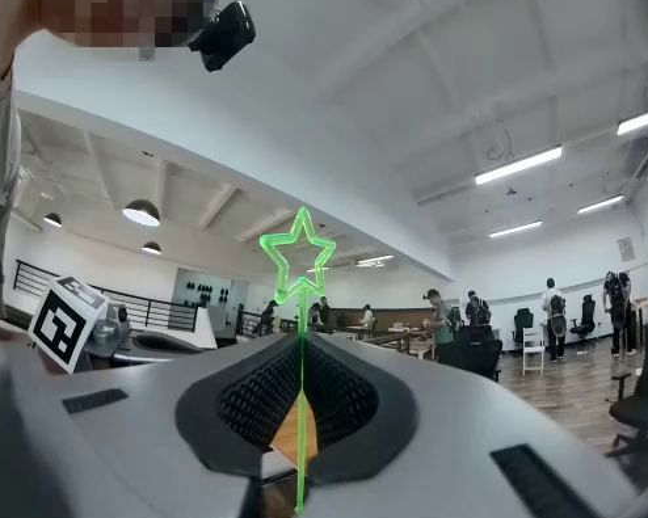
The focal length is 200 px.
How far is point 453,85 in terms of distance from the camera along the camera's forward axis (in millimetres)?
1599

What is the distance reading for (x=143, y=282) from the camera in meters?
4.77

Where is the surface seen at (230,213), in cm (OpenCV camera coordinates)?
(-259.3, -125.3, 500.9)

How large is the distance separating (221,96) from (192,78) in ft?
0.94

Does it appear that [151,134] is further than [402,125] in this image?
No

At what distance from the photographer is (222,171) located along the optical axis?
118.8 centimetres

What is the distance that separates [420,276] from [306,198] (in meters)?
5.31

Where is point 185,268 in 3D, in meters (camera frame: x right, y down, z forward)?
(-4.521, 0.380, 5.625)

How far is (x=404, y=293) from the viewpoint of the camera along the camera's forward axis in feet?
19.96

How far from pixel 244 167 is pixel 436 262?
404.8 centimetres

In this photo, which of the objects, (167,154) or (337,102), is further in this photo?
(337,102)

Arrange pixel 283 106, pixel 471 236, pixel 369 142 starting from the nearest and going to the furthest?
pixel 283 106 < pixel 369 142 < pixel 471 236

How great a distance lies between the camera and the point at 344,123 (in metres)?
2.26

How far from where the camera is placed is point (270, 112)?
4.843ft

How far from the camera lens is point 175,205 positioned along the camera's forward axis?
176.53 inches

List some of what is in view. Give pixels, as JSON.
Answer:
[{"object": "star stick", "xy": [301, 255]}]

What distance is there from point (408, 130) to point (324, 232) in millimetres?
3362

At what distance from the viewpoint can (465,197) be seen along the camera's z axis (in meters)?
3.42
